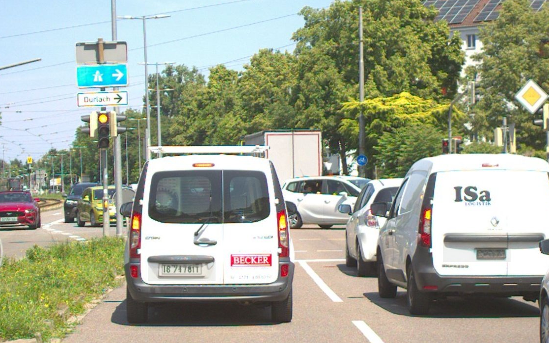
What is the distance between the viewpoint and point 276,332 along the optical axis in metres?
16.5

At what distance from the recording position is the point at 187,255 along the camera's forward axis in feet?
56.0

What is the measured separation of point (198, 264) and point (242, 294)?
21.4 inches

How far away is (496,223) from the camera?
59.5 feet

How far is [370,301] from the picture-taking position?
2082 centimetres

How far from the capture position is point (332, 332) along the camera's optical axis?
16487mm

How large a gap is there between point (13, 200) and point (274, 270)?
4393cm

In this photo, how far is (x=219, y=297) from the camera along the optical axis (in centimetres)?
1706

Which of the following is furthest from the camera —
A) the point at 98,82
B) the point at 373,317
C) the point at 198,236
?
the point at 98,82

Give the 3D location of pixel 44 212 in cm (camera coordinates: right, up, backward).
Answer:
(-818, -143, -5967)

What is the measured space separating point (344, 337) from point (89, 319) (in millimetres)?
3362

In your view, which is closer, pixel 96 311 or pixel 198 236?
pixel 198 236

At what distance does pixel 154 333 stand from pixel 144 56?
74.9 ft

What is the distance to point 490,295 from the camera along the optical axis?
1897 cm

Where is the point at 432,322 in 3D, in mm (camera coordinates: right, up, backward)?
(1668, -1587, -17791)

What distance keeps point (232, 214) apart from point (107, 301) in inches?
150

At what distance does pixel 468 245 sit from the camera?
1809 cm

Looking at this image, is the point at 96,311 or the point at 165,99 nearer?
the point at 96,311

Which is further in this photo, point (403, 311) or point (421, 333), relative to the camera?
point (403, 311)

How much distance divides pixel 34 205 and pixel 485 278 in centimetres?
4293

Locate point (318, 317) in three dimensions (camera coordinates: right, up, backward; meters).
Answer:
(0.49, -1.59, -18.43)

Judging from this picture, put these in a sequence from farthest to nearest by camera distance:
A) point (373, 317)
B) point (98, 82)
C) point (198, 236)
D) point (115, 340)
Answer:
1. point (98, 82)
2. point (373, 317)
3. point (198, 236)
4. point (115, 340)

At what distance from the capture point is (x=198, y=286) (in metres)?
17.1
